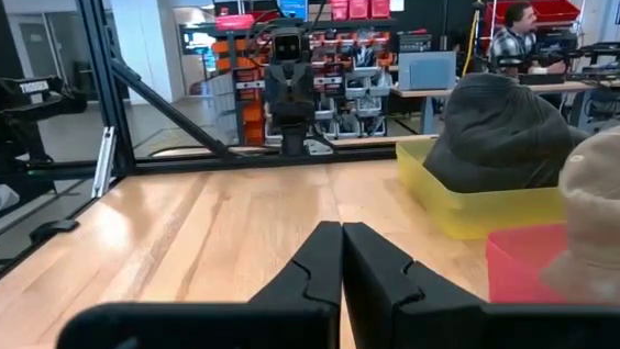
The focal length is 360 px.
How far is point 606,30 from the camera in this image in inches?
147.86

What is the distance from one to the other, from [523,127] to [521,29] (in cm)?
316.6

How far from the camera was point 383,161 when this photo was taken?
750 mm

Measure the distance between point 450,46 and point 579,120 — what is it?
131.5 centimetres

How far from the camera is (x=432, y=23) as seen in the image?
3.47 metres

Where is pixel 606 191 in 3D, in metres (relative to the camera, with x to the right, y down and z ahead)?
(0.202, 0.012, 0.243)

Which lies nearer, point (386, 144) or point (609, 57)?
point (386, 144)

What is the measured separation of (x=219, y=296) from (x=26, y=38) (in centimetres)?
441.7

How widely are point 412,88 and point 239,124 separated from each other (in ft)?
5.11

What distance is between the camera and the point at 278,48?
0.59 m

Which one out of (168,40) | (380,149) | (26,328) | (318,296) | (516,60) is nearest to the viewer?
(318,296)

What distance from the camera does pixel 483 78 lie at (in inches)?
20.12

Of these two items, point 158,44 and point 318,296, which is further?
point 158,44

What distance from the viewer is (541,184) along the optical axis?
492 millimetres

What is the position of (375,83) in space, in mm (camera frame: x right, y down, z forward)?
(521, -723, 2845)

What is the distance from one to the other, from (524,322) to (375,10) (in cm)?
271.5

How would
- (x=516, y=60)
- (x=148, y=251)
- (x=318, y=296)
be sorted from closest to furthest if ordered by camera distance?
(x=318, y=296) < (x=148, y=251) < (x=516, y=60)

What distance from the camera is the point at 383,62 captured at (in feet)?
9.14

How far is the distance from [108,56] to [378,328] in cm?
77.6

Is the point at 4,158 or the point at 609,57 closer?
the point at 4,158

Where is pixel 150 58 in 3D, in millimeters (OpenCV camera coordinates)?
(-1915, -1388, 4214)

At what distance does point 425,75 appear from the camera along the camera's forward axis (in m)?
2.39

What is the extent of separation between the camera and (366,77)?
279.1cm
